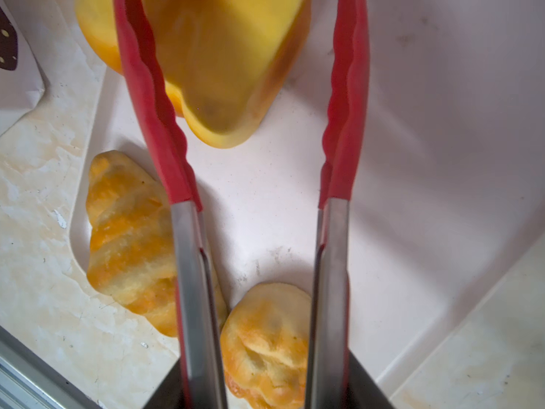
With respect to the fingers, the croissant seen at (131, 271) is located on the left.
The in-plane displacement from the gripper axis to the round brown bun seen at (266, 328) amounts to 0.1 cm right and 3.2 cm down.
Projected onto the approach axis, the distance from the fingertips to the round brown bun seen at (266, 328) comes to 4.1 cm.
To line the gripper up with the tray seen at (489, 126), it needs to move 12.4 cm right.
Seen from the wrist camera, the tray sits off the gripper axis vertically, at 6.9 cm up.
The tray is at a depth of 13.7 cm.
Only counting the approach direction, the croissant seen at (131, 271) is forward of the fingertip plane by 5.4 cm.
